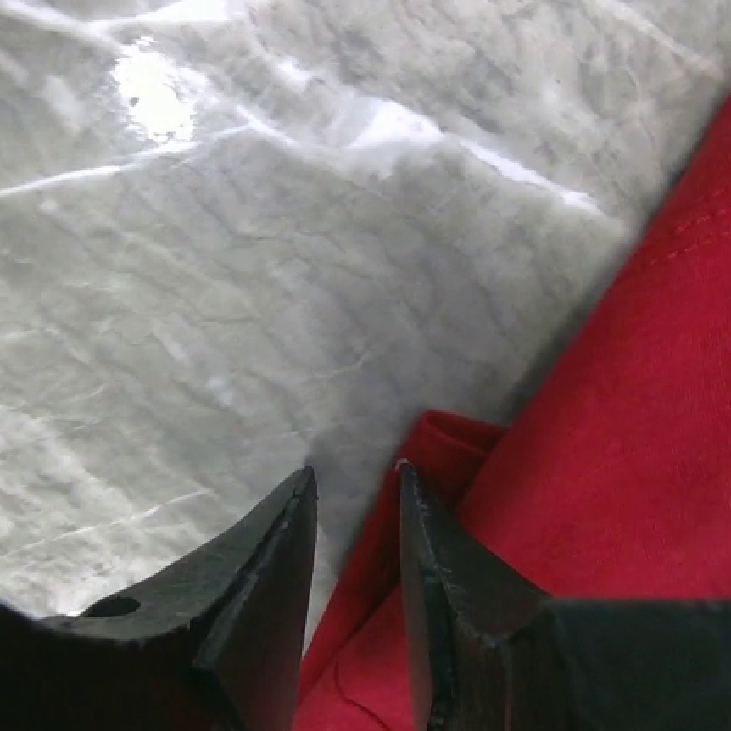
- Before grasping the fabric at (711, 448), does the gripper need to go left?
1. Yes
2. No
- 2
